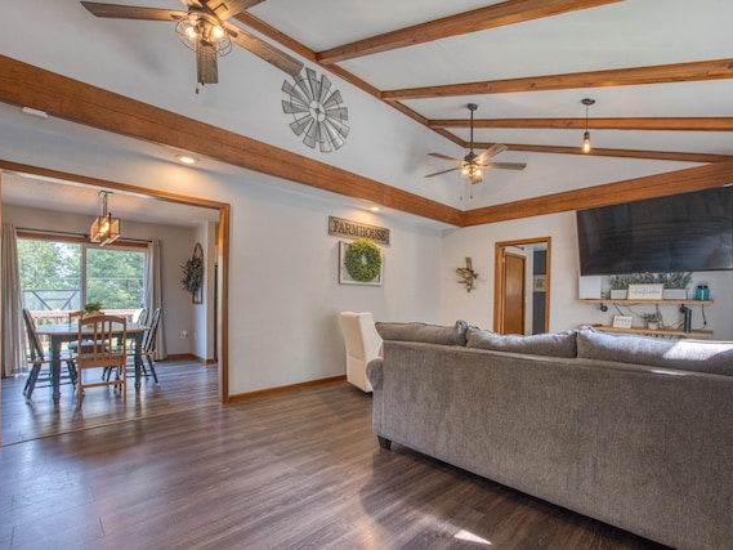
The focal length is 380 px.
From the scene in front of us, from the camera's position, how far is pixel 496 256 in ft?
20.1

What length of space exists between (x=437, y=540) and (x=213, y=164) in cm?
346

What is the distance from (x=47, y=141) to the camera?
3.07m

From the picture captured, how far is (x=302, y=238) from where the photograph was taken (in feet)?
15.5

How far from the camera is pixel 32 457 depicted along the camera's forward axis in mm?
2693

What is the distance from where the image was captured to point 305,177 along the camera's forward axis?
4.17 metres

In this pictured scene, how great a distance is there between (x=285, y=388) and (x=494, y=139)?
4703mm

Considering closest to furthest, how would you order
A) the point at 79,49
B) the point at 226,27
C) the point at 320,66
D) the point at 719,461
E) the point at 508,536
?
the point at 719,461 → the point at 508,536 → the point at 226,27 → the point at 79,49 → the point at 320,66

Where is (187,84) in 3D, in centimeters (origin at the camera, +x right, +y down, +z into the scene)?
(-154, -165, 328)

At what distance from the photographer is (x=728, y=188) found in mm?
3874

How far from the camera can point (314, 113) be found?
4282 mm

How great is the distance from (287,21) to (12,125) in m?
2.45

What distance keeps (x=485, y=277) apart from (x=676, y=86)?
11.7ft

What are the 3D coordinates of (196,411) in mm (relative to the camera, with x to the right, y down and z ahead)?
(-1673, 1346, 3744)

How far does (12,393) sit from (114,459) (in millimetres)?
2826

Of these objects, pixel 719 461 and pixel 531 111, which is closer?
pixel 719 461

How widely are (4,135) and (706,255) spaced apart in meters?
6.59

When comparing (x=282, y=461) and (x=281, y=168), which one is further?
(x=281, y=168)

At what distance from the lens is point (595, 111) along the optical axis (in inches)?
159

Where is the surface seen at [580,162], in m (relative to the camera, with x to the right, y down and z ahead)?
(3.05, -1.60, 5.31)

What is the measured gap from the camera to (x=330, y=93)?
4470 mm

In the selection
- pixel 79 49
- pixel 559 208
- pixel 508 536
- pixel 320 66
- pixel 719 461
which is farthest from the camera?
pixel 559 208

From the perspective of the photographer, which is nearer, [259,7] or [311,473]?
[311,473]
